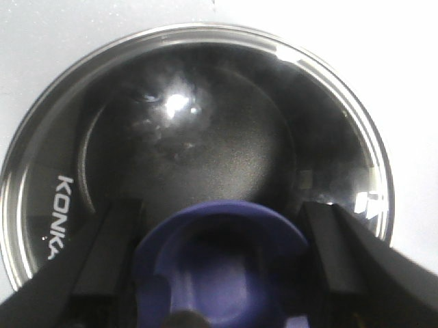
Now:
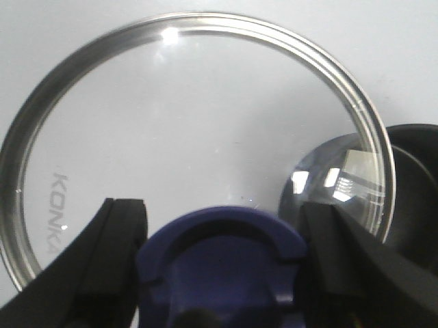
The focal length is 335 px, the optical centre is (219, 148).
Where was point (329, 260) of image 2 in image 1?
on the gripper
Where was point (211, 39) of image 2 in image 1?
out of view
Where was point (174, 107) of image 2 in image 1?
out of view
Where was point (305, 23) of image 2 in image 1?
out of view
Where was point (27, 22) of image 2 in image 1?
out of view
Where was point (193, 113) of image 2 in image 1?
out of view
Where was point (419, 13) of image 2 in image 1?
out of view
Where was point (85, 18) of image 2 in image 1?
out of view
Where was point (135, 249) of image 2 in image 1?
on the gripper
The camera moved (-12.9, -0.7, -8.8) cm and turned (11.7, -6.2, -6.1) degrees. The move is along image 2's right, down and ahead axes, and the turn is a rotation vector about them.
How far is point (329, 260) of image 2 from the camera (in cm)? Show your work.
In image 1: it moves with the camera, so can't triangulate
Depth by eye ≈ 8.6 cm
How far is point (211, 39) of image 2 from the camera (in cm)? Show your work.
In image 1: out of view, so can't triangulate
Depth by eye ≈ 30.9 cm
